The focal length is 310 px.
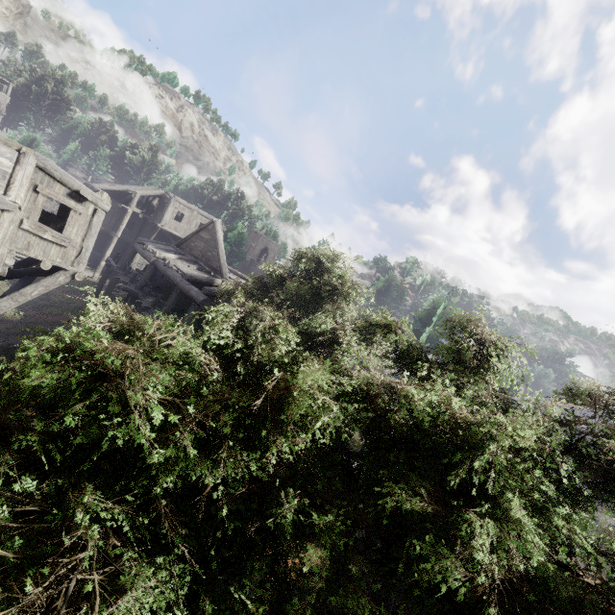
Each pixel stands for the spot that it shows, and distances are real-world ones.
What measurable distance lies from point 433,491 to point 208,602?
2.81 metres

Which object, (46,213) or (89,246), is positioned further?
(46,213)

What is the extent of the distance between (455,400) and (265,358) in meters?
3.02

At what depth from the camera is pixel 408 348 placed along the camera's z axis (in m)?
6.18

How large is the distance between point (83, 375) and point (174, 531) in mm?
2311

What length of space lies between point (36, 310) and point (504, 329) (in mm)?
83045

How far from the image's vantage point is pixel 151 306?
17234mm

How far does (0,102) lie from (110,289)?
210 feet

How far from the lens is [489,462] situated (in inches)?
164

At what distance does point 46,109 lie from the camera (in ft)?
205

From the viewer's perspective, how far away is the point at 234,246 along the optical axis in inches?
1465

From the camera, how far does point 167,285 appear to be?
70.7 feet

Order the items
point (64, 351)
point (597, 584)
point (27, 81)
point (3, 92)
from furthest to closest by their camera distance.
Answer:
point (27, 81) > point (3, 92) > point (597, 584) > point (64, 351)

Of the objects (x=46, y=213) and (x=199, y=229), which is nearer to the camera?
(x=46, y=213)

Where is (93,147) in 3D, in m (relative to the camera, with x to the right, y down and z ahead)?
(-48.45, -36.26, 69.69)

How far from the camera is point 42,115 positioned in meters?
61.8

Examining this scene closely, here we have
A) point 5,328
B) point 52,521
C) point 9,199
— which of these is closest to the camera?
point 52,521

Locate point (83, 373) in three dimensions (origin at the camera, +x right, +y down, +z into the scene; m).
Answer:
(-1.82, 0.53, 2.49)

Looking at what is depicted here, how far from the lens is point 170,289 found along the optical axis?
2028 cm

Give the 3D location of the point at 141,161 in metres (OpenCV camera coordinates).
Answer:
(-33.51, -29.43, 62.16)

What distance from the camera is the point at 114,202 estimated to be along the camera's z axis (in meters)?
29.6

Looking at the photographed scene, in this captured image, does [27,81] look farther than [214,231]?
Yes

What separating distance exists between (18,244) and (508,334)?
281 ft
